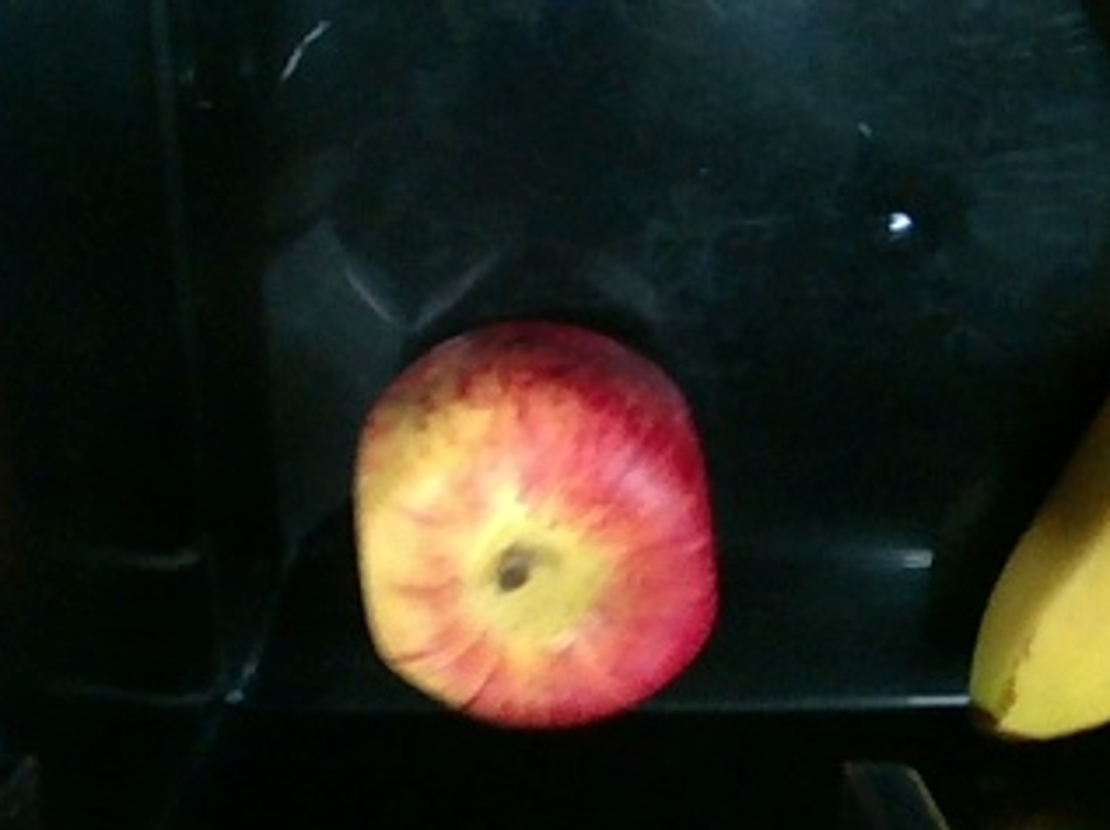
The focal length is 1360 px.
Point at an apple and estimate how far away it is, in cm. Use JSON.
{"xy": [533, 527], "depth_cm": 22.9}
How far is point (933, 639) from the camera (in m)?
0.300
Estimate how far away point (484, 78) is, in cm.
27.3
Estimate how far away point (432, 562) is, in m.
0.230
